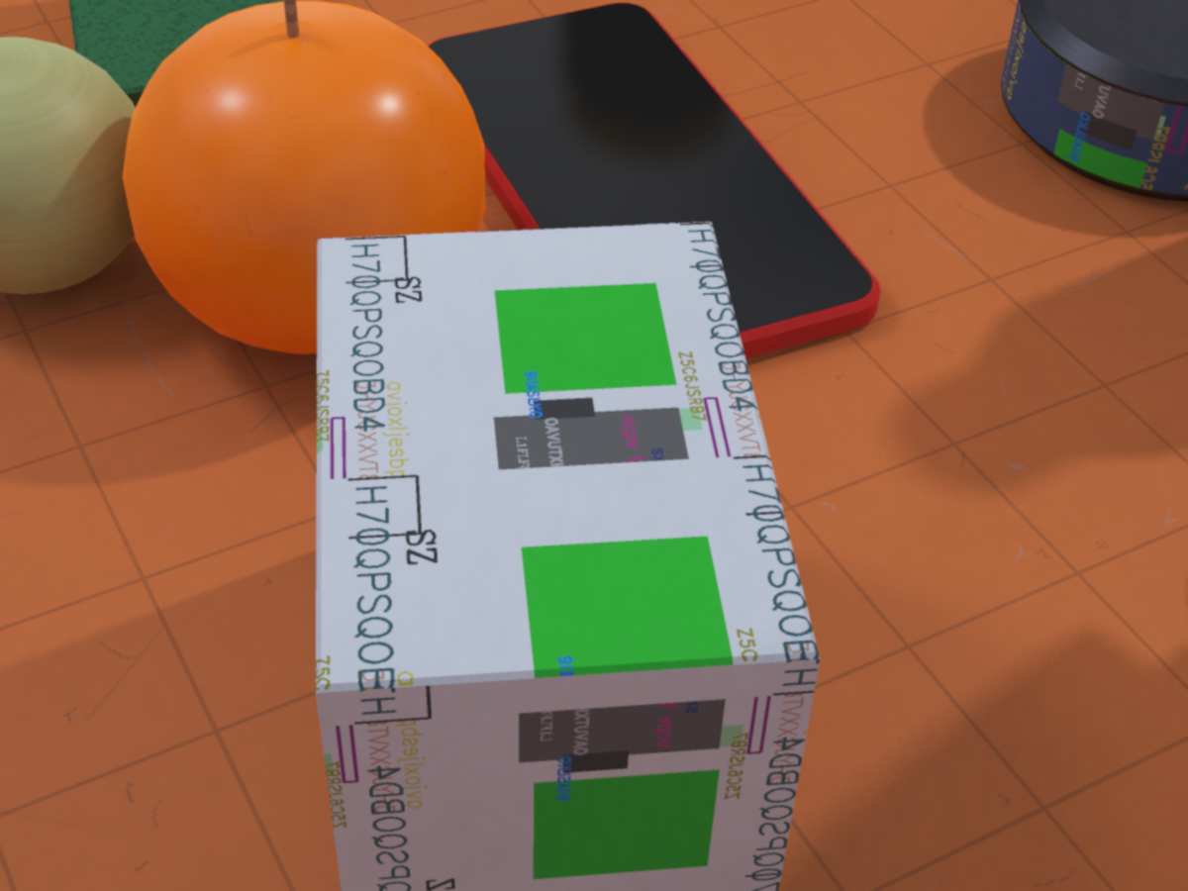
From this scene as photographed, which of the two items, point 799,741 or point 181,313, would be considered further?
point 181,313

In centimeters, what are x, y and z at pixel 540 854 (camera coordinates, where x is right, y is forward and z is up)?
(-0.8, 27.8, -6.3)

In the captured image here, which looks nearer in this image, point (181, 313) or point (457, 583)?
point (457, 583)

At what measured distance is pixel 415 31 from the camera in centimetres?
50.5

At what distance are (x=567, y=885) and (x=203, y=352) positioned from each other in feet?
0.568

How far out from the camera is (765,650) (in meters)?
0.251

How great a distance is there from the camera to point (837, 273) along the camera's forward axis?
16.55 inches

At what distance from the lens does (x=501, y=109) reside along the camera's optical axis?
0.465 m

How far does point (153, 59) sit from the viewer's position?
44.6cm

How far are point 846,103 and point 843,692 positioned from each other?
0.199 meters

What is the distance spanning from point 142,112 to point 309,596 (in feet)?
0.350

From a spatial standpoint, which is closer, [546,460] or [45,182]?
[546,460]

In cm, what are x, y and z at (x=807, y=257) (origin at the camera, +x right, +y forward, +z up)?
(5.0, 42.4, 4.4)

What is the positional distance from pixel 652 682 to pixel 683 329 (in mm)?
71

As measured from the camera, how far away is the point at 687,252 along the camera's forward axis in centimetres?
31.4

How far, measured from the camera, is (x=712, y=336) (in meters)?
0.298

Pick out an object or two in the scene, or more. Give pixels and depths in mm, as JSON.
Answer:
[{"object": "phone", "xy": [652, 156], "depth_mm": 451}]

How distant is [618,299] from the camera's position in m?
0.304
